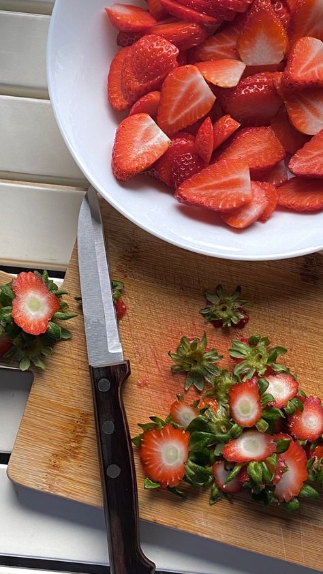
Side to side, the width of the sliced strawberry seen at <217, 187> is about 1 inch.
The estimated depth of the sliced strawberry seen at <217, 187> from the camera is 19 inches.
